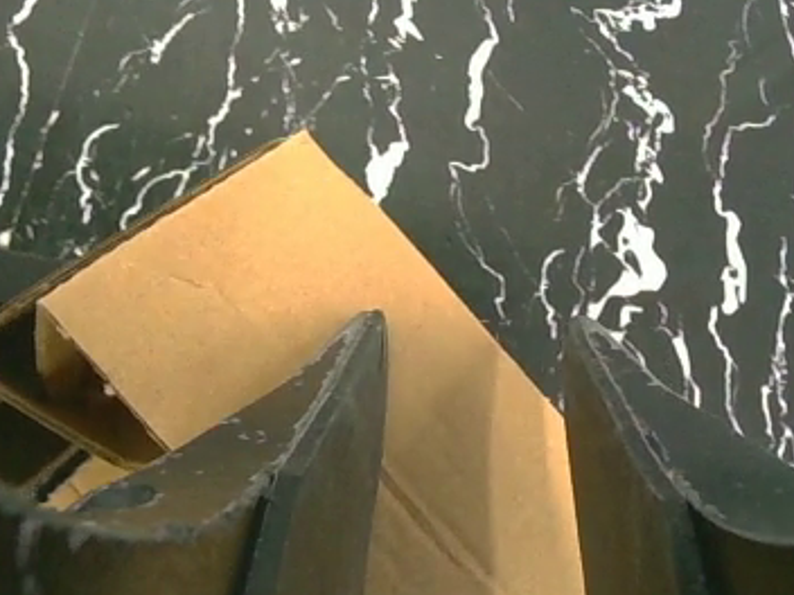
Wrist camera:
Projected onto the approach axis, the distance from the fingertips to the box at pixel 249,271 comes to 1.1cm.
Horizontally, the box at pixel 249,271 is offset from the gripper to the left.
